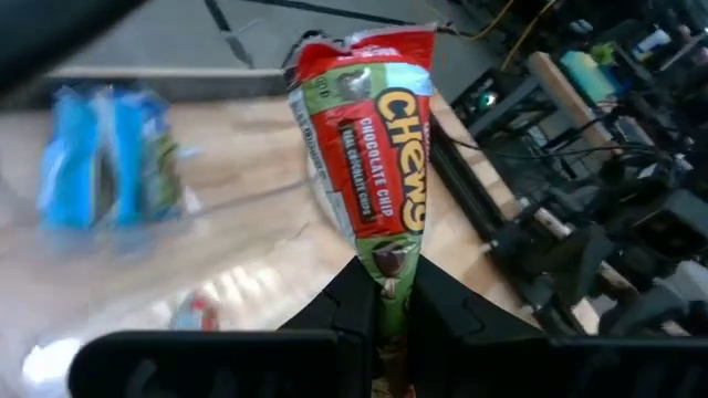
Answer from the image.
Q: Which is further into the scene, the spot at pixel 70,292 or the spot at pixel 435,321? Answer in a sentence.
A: In terms of distance to the camera, between the spot at pixel 70,292 and the spot at pixel 435,321 the larger belongs to the spot at pixel 70,292.
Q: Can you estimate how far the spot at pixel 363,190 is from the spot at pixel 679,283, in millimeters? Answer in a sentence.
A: The vector from the spot at pixel 679,283 to the spot at pixel 363,190 has a length of 370 millimeters.
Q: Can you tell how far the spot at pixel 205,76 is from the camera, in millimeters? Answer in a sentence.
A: The range from the camera to the spot at pixel 205,76 is 386 millimeters.
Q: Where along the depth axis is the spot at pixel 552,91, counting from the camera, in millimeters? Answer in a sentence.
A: The picture puts the spot at pixel 552,91 at a depth of 1742 millimeters.
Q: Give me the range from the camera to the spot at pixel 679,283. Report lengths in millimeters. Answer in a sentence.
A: The distance from the camera to the spot at pixel 679,283 is 309 millimeters.
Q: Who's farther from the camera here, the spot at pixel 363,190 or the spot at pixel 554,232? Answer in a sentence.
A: In terms of distance to the camera, between the spot at pixel 363,190 and the spot at pixel 554,232 the larger belongs to the spot at pixel 554,232.
